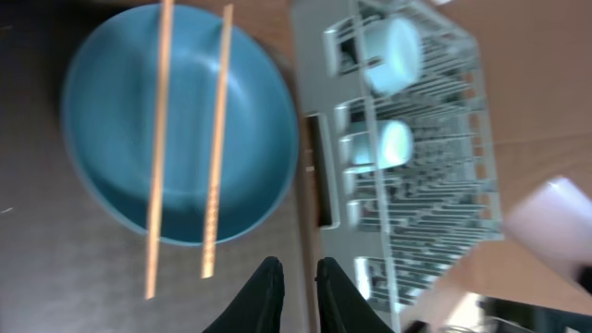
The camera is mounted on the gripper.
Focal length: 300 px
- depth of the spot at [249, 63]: 0.307 m
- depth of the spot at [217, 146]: 0.252 m
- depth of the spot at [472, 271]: 0.815 m
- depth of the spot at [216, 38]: 0.282 m
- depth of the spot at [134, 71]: 0.257 m
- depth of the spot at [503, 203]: 0.767 m
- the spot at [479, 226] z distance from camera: 0.692 m
